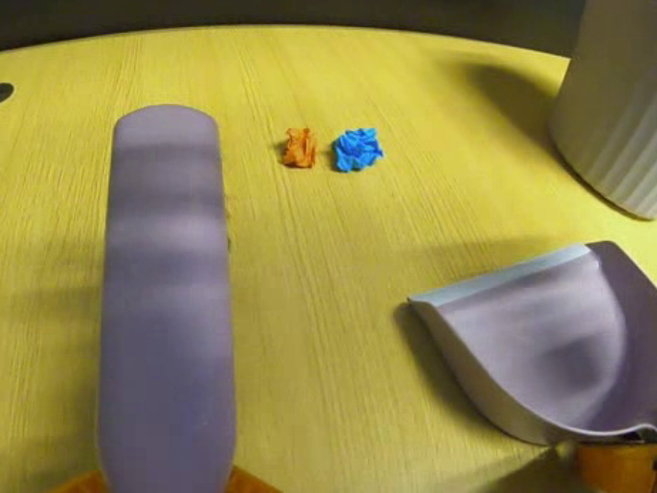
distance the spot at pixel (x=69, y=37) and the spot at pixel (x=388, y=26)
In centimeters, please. 42 cm
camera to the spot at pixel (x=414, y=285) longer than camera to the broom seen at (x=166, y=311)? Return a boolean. true
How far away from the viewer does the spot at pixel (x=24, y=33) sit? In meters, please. 0.41 m
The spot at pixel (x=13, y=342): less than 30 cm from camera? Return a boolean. true
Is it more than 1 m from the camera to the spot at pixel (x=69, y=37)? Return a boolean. false
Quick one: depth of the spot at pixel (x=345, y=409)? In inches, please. 10 in
